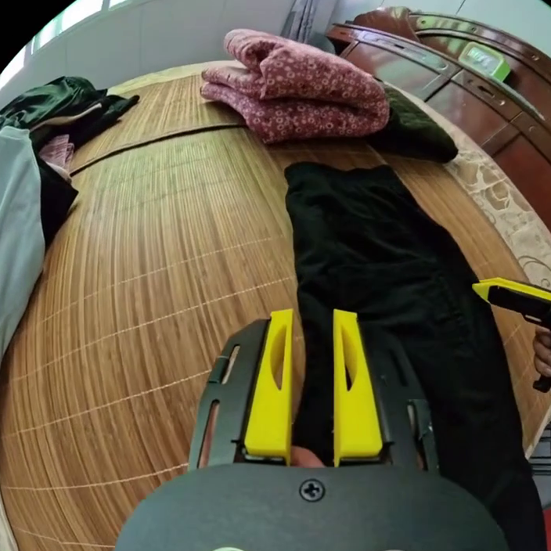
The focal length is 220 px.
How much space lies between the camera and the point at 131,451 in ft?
0.484

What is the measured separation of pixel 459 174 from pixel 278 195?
61.9cm

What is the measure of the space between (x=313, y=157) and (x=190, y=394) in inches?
17.32

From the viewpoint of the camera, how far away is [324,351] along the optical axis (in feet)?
0.650

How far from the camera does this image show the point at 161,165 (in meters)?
0.361

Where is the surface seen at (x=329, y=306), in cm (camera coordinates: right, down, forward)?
(5.4, 3.0, 21.6)

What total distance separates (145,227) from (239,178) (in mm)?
161

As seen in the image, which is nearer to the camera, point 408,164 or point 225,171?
point 225,171

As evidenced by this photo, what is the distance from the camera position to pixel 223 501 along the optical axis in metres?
0.035

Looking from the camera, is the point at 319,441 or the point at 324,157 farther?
the point at 324,157

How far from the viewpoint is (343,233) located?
263 mm

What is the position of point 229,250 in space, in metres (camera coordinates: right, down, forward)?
(-0.057, -0.031, 0.276)

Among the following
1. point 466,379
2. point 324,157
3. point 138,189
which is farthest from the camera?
point 324,157

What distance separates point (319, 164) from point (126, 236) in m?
0.310

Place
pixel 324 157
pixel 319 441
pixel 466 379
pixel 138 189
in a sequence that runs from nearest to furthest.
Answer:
1. pixel 319 441
2. pixel 466 379
3. pixel 138 189
4. pixel 324 157

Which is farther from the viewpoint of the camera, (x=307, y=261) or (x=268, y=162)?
(x=268, y=162)

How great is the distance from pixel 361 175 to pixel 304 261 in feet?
0.685

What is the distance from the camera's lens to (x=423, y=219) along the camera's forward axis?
29.7 cm

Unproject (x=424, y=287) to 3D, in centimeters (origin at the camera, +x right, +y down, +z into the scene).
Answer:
(19.7, 0.9, 25.2)

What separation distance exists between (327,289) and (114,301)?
0.246 meters

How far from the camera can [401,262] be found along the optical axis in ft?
0.876

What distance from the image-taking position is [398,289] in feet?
0.809

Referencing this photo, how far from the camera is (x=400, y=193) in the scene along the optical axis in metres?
0.315
